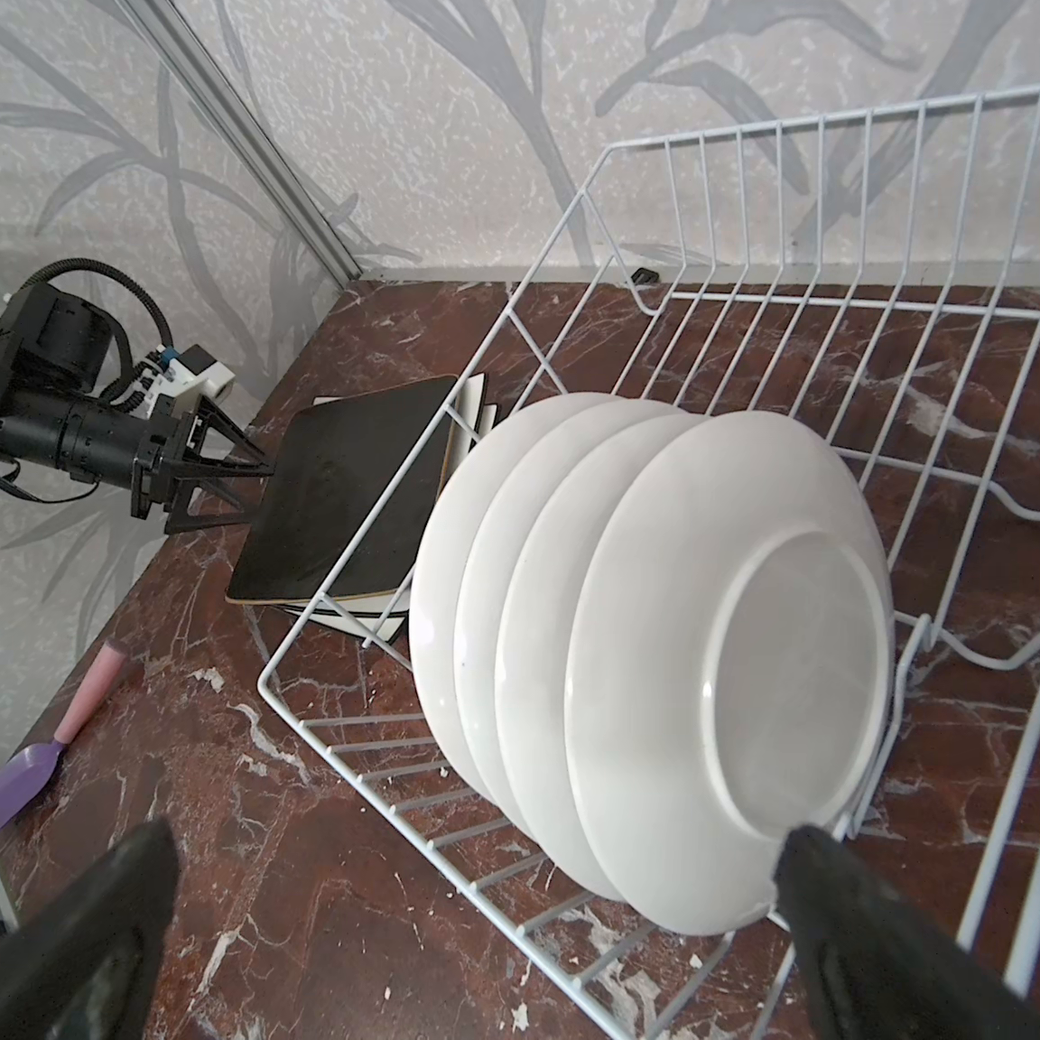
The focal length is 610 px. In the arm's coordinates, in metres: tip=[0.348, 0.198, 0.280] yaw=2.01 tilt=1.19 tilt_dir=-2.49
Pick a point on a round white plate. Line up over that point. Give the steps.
Round white plate: at (734, 617)
Where the gripper would land: (736, 961)
Error right in the image ≈ 0.045 m
Error up in the image ≈ 0.085 m
Image right, in the arm's axes = (cos(yaw), sin(yaw)) = (cos(2.01), sin(2.01)) = (-0.425, 0.905)
Image up, in the arm's axes = (-sin(yaw), cos(yaw)) = (-0.905, -0.425)
Move = error right × image right + error up × image up = 0.045 × (-0.425, 0.905) + 0.085 × (-0.905, -0.425) = (-0.096, 0.005) m
Goal = tip + move = (0.348, 0.198) + (-0.096, 0.005) = (0.252, 0.203) m
Distance to move = √((-0.096)² + 0.005²) = 0.096 m
Lined up before moving (within 0.02 m)? 0.096 ≥ 0.02, so no
